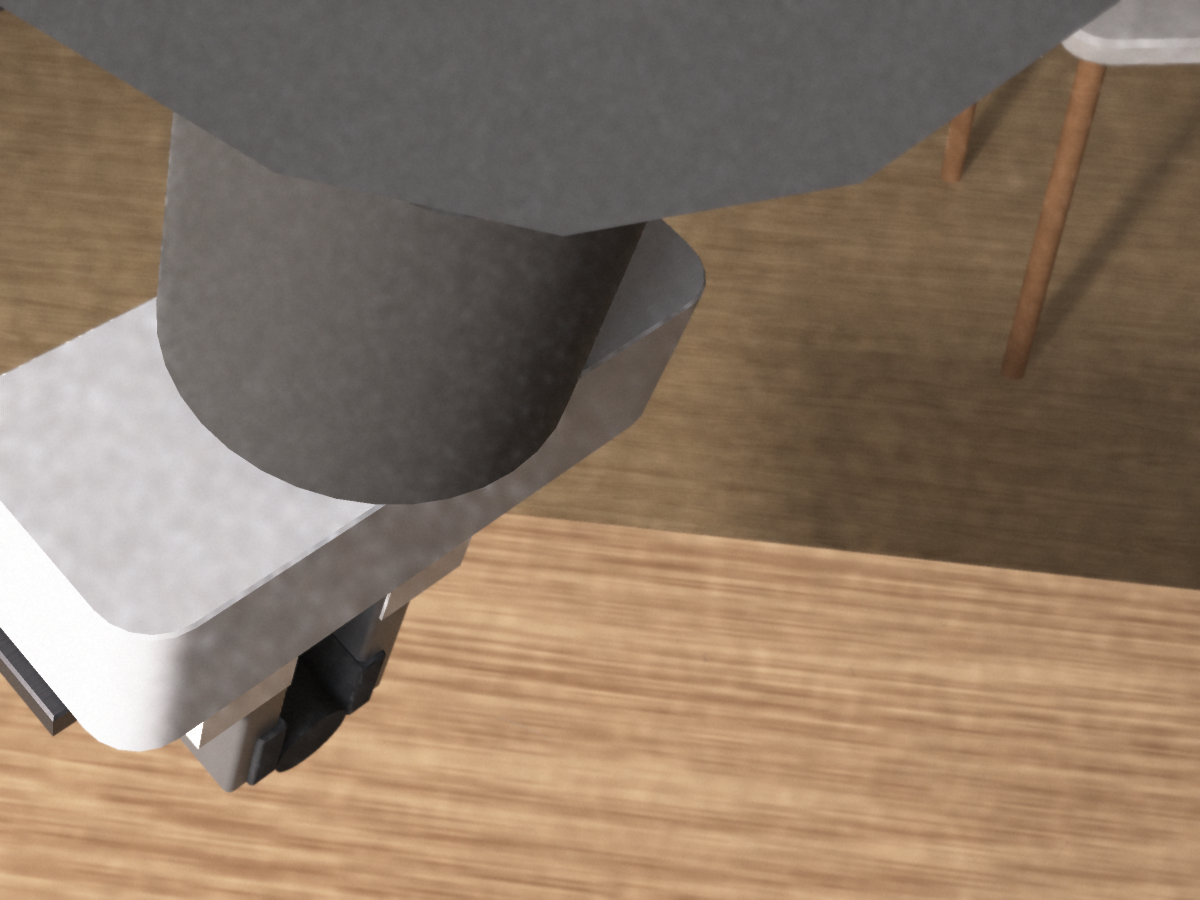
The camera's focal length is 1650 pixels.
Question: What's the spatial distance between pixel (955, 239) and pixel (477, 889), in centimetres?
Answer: Around 162.8 cm, point to point.

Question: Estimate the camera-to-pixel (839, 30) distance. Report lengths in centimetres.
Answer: Pixel (839, 30) sits about 10.6 cm away.

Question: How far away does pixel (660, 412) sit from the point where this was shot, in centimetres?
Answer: 190.1 cm or so.

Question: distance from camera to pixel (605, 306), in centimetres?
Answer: 21.2 cm.

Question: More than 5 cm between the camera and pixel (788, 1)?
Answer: Yep

